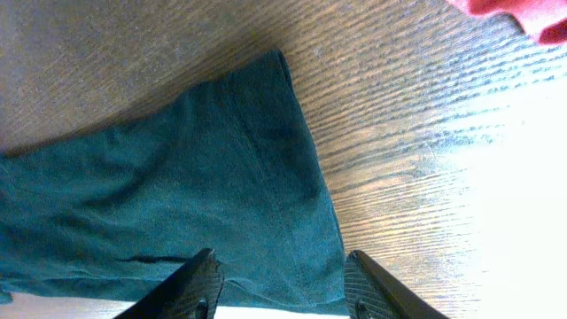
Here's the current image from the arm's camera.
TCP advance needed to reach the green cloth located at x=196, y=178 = 0.053 metres
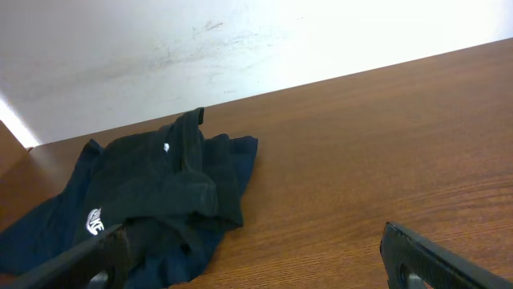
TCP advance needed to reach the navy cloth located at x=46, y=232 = 0.165 metres
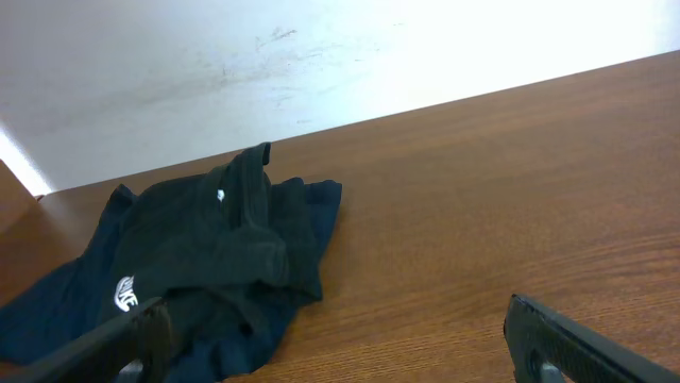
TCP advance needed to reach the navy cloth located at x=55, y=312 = 0.162 metres
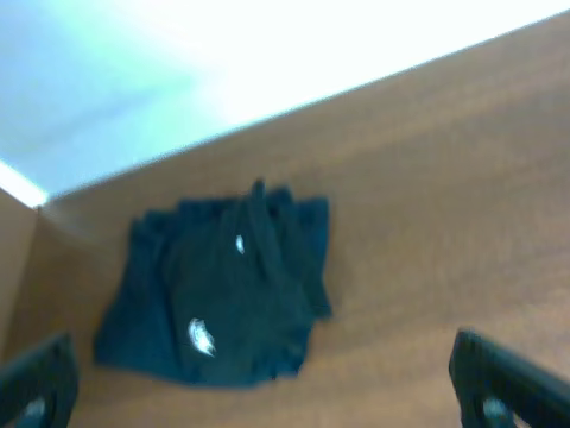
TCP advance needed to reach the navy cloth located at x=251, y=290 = 0.270 metres
